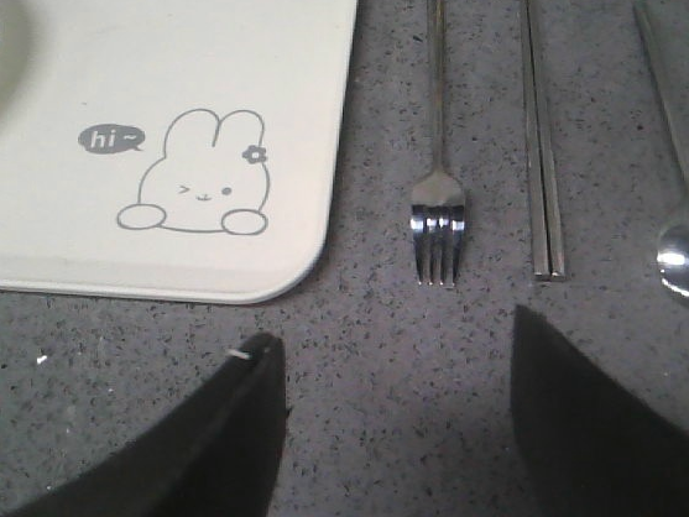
How far sideways must you move the gripper to be aligned with the fork near <438, 196>, in meters? Answer in a sentence. The sideways correction needed to align the end effector with the fork near <438, 196> is 0.018m right.
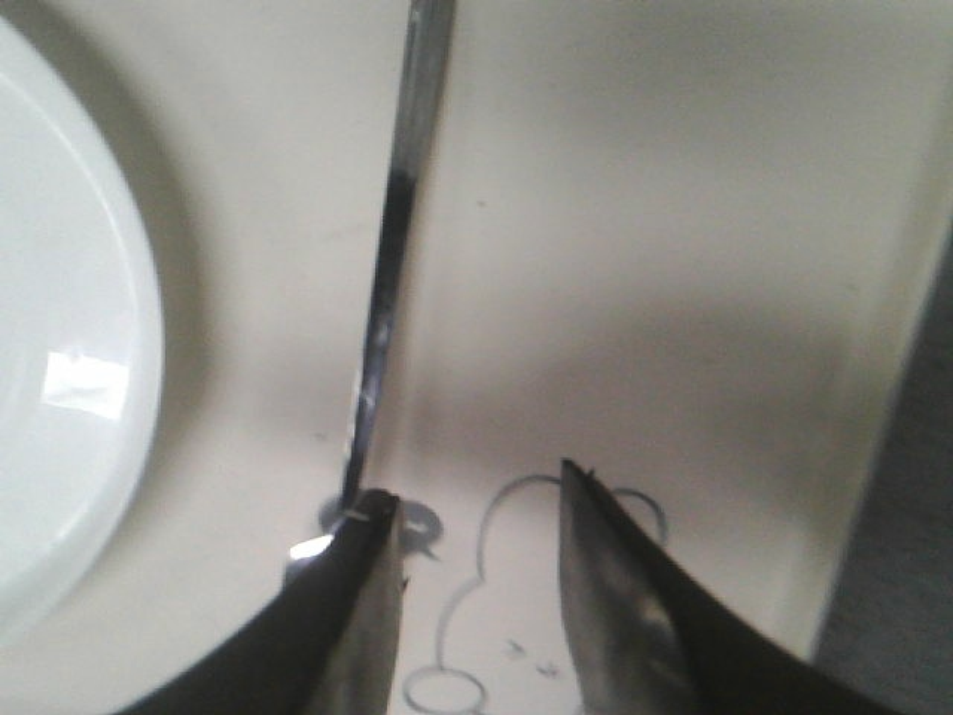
How far sideways must you move the gripper to be aligned with the long silver knife near <408, 148>, in meters? Answer in a sentence. The sideways correction needed to align the end effector with the long silver knife near <408, 148> is 0.019m left.
